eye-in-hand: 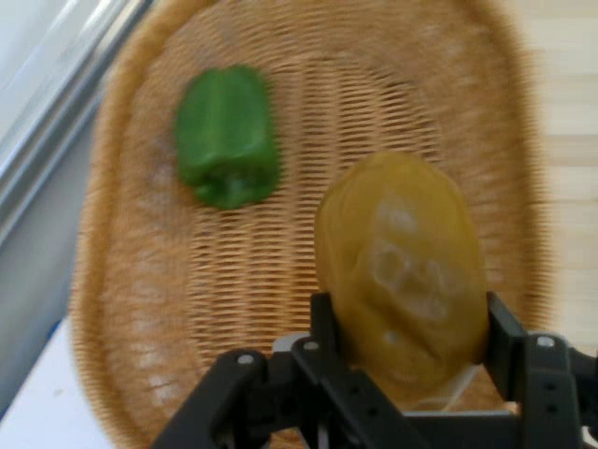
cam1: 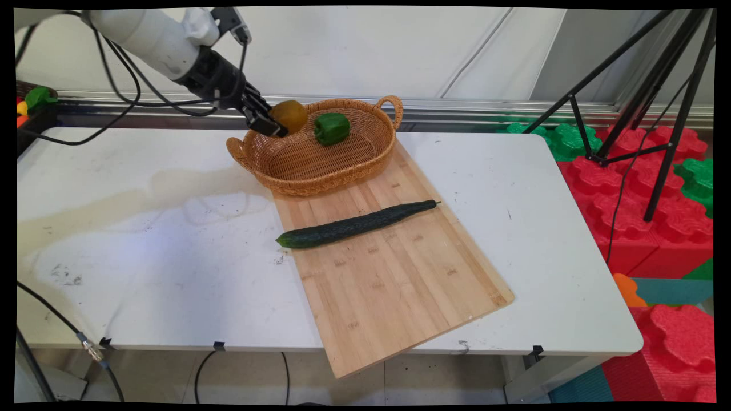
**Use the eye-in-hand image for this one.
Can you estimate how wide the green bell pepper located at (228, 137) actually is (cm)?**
6.1

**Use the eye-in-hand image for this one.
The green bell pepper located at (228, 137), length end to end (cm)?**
9.1

